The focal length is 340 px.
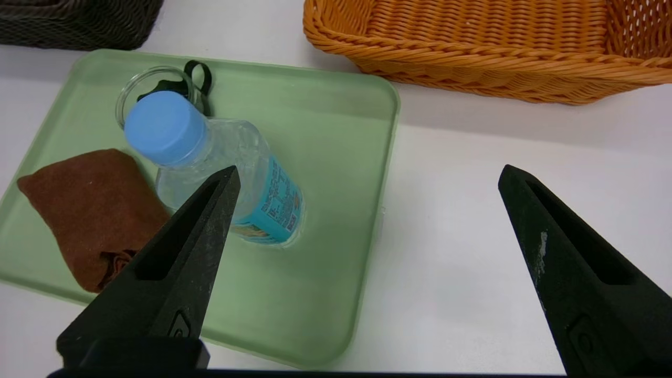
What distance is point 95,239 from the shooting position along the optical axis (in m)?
0.262

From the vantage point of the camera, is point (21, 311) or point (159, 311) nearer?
point (159, 311)

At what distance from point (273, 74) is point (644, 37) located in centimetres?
33.1

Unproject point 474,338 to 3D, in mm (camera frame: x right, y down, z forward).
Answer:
(104, 113, 259)

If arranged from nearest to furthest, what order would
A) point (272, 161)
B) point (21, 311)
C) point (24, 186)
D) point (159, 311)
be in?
1. point (159, 311)
2. point (272, 161)
3. point (24, 186)
4. point (21, 311)

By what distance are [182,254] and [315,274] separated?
0.721 feet

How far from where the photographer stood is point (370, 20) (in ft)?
1.170

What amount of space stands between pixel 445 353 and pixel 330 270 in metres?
0.110

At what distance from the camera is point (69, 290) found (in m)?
0.317

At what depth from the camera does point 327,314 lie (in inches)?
11.00

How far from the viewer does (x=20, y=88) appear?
41.5 centimetres

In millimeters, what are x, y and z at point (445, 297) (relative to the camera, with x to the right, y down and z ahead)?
(85, 85, 271)

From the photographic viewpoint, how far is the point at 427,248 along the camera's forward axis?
0.286 metres

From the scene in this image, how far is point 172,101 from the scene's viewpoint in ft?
0.500

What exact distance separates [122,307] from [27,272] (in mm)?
375

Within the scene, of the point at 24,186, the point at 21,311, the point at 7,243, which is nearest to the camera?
the point at 24,186

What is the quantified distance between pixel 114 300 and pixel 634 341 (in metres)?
0.097

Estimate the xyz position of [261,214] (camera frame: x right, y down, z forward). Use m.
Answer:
(-0.048, 0.014, 0.213)

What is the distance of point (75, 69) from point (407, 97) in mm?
389

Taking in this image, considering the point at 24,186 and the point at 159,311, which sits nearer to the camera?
the point at 159,311

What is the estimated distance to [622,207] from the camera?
0.899 ft

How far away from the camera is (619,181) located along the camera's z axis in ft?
0.921

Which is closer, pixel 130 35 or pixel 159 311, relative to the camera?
pixel 159 311
